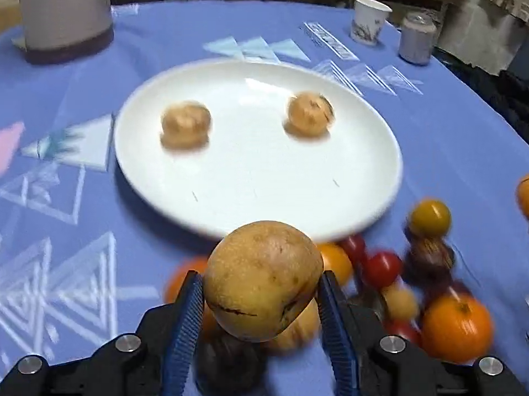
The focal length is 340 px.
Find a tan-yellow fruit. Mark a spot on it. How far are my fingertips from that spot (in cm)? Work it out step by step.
Where the fingertips would meet: at (261, 281), depth ≈ 13.1 cm
Tan-yellow fruit: at (263, 279), depth ≈ 10.6 cm
Ahead = object depth − fingertip depth = 10.6 − 13.1 = -2.5 cm
Right of the fingertips ≈ 0.1 cm
Down from the fingertips ≈ -0.8 cm
Total distance = √(ahead² + right² + down²) = √((-2.5)² + 0.1² + (-0.8)²) = 2.6 cm
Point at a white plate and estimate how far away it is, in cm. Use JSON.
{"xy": [260, 177], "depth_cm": 28.9}
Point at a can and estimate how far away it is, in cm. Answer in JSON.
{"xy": [418, 39], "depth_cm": 52.3}
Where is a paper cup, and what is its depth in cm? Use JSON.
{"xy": [371, 20], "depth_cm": 55.3}
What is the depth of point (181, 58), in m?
0.45
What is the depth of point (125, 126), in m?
0.27
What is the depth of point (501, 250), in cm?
26.9
